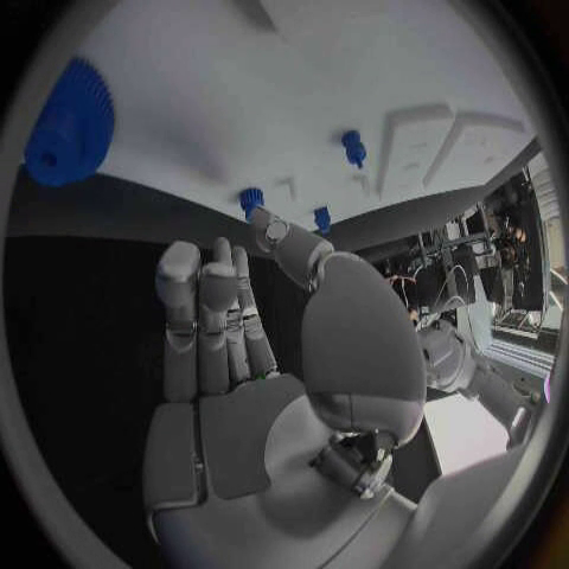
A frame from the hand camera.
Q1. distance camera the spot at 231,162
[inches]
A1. Its depth is about 3.9 inches.

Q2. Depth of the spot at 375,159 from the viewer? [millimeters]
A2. 110 millimeters, roughly.

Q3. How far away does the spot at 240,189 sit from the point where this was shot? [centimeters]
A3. 12.8 centimeters or so.

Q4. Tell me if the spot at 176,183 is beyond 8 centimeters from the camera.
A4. yes

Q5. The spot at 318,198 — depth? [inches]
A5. The depth is 6.7 inches.

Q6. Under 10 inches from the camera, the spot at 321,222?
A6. yes

